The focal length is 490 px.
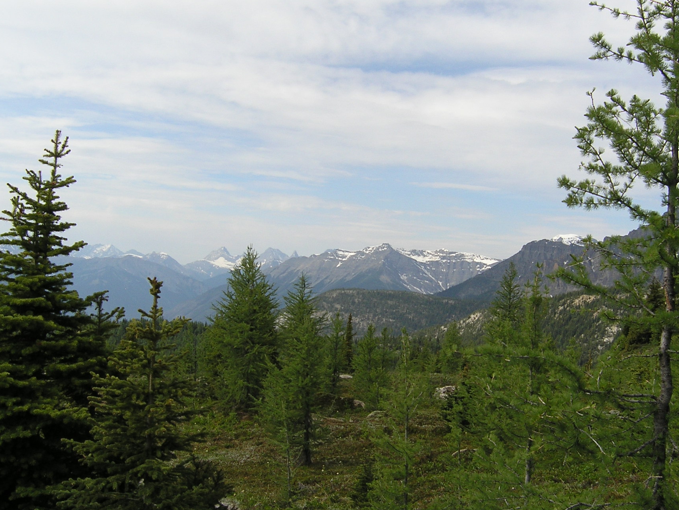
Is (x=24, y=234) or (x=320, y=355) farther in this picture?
(x=320, y=355)

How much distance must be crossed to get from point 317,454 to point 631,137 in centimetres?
2964

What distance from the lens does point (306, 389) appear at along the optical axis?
27152 millimetres

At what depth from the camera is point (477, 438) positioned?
21885mm

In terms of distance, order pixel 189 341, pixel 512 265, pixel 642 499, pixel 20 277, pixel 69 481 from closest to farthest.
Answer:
pixel 642 499 < pixel 69 481 < pixel 20 277 < pixel 512 265 < pixel 189 341

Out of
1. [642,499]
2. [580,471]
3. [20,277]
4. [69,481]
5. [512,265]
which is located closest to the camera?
[642,499]

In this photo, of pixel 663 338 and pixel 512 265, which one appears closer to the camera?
pixel 663 338

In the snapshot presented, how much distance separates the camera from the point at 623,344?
704 centimetres

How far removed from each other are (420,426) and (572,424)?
33.5 metres

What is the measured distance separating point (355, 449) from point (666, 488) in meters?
28.4

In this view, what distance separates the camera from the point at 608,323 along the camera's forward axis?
23.0ft

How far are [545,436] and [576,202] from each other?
3.44 meters

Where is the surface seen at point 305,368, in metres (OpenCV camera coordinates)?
(-1.88, 6.39, 27.21)

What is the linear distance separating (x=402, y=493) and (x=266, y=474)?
48.7ft

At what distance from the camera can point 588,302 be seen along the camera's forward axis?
23.7 feet

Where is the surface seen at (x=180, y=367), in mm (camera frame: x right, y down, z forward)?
(-3820, 2719, 11703)

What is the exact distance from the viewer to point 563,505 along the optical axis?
270 inches

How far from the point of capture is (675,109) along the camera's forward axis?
6588 millimetres

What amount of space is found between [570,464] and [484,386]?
2131 millimetres

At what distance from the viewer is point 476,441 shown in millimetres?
23504

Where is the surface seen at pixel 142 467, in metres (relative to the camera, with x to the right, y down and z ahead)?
(-4.36, 4.71, 10.74)

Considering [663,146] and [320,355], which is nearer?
[663,146]

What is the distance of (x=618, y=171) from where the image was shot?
7.04 m
